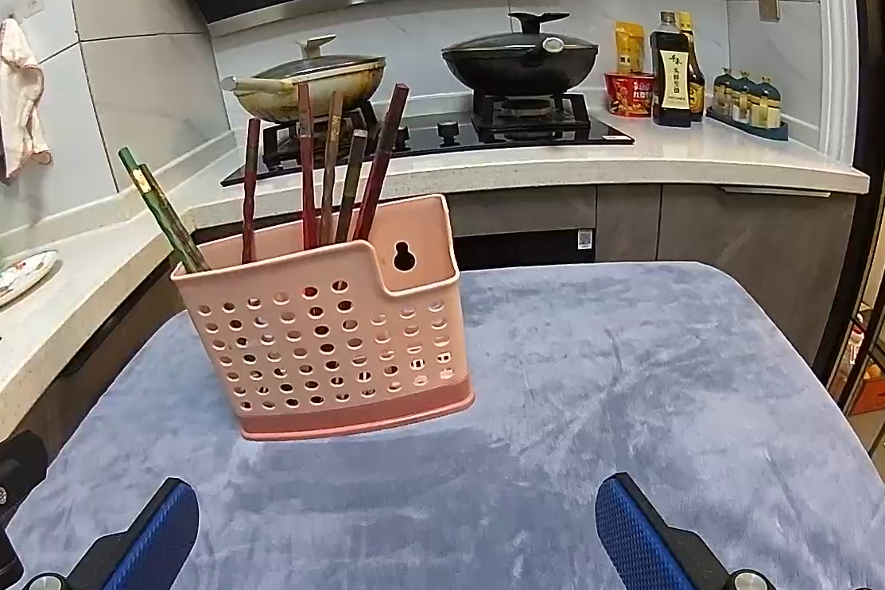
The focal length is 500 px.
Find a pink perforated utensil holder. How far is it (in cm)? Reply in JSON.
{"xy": [330, 340], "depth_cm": 32.0}
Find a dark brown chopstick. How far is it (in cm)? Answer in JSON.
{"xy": [401, 89], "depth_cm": 23.7}
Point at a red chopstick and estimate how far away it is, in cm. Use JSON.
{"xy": [308, 161], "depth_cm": 30.8}
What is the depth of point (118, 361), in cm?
56.9
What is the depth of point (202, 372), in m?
0.461
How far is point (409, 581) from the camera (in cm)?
25.1
